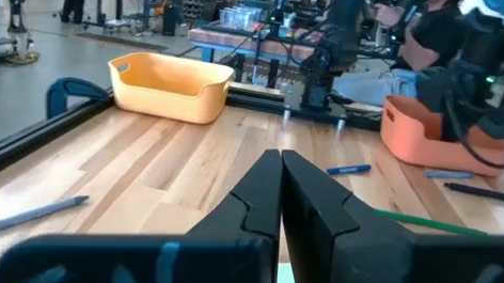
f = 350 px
Q: I'd like to know the width of the yellow bin seen at x=170, y=97. In centimeters, please.
A: ~19.6 centimetres
Q: Can you tell me whether the yellow bin seen at x=170, y=97 or the grey crayon seen at x=58, y=206 is closer to the camera?
A: The grey crayon
Q: What's the distance to the dark pen seen at x=459, y=188 from the camera position? In centimeters, please.
A: ~49.2 centimetres
